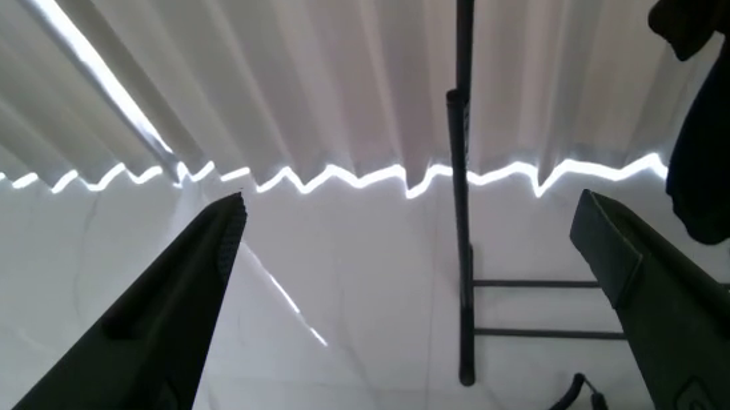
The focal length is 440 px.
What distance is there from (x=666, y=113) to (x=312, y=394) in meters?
1.252

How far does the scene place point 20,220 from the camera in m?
1.692

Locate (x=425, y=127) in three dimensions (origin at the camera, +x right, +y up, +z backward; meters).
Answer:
(0.192, 0.246, -1.375)

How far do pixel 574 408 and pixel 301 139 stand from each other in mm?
1102

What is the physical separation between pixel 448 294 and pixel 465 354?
18.2 cm

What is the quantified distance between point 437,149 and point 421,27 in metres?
0.446

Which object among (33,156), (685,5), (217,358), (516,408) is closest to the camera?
(685,5)

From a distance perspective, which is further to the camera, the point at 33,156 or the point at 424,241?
the point at 33,156

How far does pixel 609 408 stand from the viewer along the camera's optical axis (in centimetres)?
98.8

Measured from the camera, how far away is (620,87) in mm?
1172

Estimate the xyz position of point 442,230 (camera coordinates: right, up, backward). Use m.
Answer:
(0.242, -0.081, -1.341)

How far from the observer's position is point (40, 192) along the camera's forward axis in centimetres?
175.8

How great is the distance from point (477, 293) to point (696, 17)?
79.8 cm

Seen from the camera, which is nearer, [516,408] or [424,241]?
[516,408]

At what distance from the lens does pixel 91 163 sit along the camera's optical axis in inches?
67.58

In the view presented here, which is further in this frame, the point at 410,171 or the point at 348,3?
the point at 410,171

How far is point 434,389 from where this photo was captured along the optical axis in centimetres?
108.0

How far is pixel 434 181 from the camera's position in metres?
1.449

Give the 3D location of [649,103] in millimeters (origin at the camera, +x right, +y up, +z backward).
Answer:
(792, 284, -1186)

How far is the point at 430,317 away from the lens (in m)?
1.192

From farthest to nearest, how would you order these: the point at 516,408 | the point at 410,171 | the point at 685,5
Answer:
the point at 410,171
the point at 516,408
the point at 685,5

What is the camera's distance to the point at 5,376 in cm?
132.1

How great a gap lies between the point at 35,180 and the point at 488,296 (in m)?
1.836
